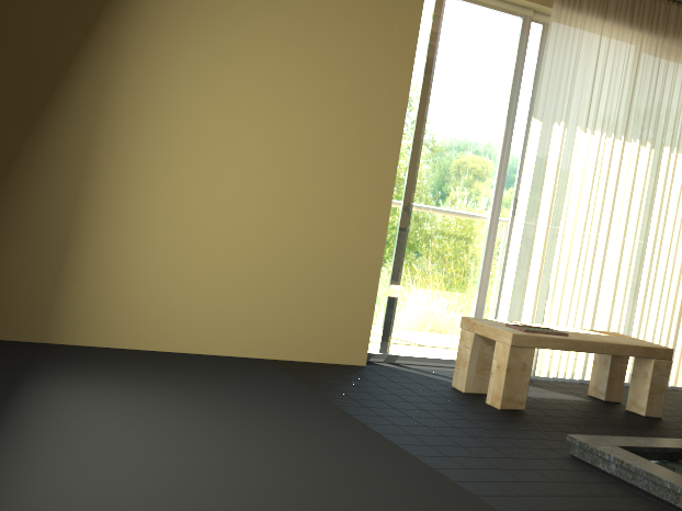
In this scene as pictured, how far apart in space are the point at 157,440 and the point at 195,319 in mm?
1784

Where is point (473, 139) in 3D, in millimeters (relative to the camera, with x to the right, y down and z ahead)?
(822, -720, 5995)

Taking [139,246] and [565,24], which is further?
[565,24]

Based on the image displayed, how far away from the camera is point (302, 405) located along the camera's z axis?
4.40 metres

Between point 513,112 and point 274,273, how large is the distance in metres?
1.89

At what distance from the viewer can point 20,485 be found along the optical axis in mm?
2842

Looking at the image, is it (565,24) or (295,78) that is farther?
(565,24)

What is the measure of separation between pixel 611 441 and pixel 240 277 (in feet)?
7.14

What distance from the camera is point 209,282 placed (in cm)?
526

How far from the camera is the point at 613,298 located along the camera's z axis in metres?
6.32

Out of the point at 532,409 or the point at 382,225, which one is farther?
the point at 382,225

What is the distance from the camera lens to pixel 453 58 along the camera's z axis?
587 centimetres

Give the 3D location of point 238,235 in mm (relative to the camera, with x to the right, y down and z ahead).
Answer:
(-548, -110, 5295)

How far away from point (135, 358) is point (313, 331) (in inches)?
41.4

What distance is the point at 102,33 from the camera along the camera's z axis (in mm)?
4896

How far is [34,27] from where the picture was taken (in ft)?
15.7

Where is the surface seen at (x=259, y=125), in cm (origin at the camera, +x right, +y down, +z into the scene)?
(-44, -70, 527)

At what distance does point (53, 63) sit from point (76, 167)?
51cm

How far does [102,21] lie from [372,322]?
220cm

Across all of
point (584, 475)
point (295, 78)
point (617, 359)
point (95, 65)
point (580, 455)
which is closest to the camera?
point (584, 475)

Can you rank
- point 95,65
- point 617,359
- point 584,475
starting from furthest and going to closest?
point 617,359 → point 95,65 → point 584,475

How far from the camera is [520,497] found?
3.42 meters

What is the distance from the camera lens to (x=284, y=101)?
530 cm
